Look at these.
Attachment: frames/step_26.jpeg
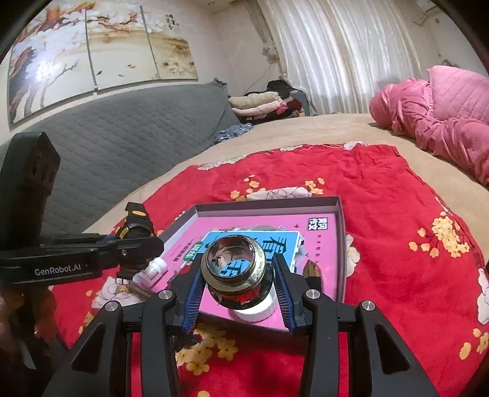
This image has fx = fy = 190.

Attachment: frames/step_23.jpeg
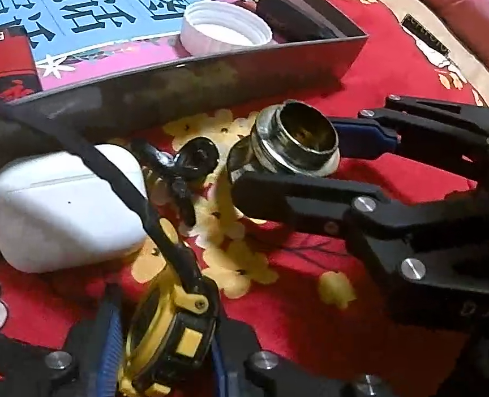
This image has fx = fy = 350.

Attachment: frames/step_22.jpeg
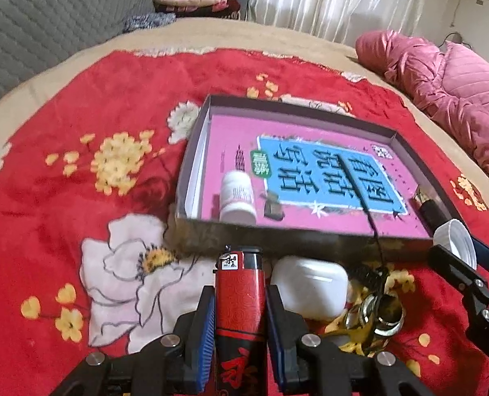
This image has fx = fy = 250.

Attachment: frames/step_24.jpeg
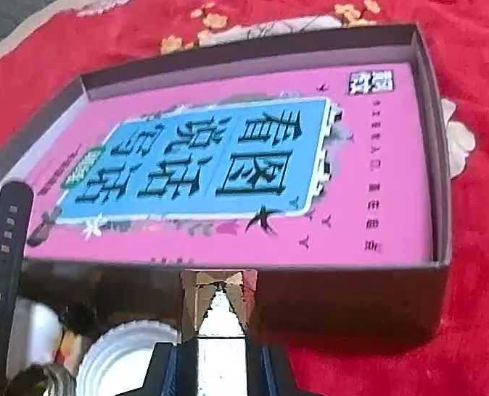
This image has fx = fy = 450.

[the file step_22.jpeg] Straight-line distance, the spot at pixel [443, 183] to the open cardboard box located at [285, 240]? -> 360 mm
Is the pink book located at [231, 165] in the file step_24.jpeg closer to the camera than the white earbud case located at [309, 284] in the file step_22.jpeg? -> No
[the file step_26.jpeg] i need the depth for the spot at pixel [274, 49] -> 1915 mm
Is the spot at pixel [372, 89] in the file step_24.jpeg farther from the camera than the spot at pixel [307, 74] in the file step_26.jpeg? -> No
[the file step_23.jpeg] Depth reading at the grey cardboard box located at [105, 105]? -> 117 mm
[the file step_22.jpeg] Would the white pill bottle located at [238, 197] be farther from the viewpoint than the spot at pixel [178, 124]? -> No
